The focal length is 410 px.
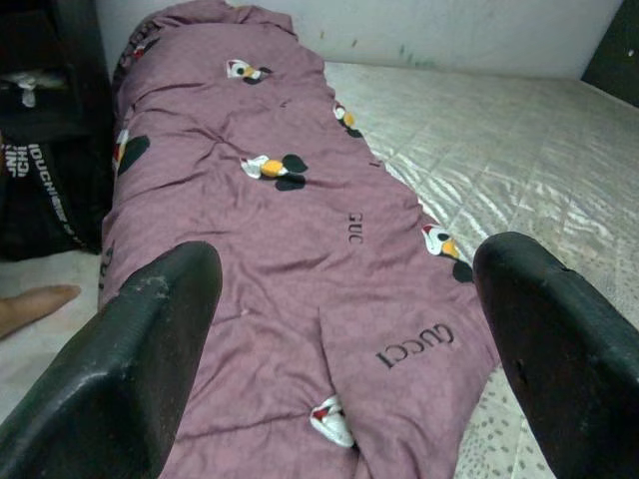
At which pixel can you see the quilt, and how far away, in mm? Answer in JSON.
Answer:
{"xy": [301, 230], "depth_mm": 615}

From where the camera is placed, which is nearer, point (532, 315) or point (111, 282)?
point (532, 315)

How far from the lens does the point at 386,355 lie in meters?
0.420

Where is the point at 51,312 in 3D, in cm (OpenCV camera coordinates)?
(-60.6, 16.4, 89.9)

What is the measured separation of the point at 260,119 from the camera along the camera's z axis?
2.851ft

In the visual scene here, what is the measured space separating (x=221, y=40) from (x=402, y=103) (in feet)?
1.743

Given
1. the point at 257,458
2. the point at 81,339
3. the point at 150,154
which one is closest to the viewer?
the point at 81,339

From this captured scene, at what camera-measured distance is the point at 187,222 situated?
60.2 centimetres

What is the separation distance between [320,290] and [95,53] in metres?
0.943

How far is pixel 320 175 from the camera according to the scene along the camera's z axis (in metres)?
0.746

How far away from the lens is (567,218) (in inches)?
31.83

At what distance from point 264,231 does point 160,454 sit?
540mm

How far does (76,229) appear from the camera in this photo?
1002mm

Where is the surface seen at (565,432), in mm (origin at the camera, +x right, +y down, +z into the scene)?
(41, 32, 68)

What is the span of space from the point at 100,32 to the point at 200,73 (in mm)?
365

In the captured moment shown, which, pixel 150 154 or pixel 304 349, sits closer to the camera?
pixel 304 349

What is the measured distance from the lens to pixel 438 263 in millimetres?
598

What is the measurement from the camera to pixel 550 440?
0.237 feet
